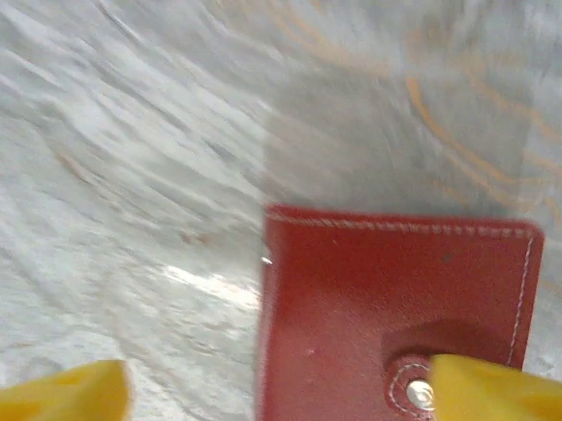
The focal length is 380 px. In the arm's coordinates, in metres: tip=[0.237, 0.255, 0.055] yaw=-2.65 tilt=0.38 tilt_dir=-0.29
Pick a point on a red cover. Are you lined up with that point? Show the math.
Red cover: pixel (369, 295)
Going straight down, the gripper lands at: (308, 317)
Gap right in the image ~ 0.020 m
Gap up in the image ~ 0.011 m
Image right, in the arm's axes = (cos(yaw), sin(yaw)) = (cos(-2.65), sin(-2.65)) = (-0.882, -0.472)
Image up, in the arm's axes = (-sin(yaw), cos(yaw)) = (0.472, -0.882)
Move = gap right * image right + gap up * image up = 0.020 * (-0.882, -0.472) + 0.011 * (0.472, -0.882) = (-0.012, -0.019) m
Target = tip + move = (0.237, 0.255) + (-0.012, -0.019) = (0.225, 0.236) m
Length of the move = sqrt((-0.012)**2 + (-0.019)**2) = 0.022 m
Lined up (within 0.02 m)? 0.022 >= 0.02, so no
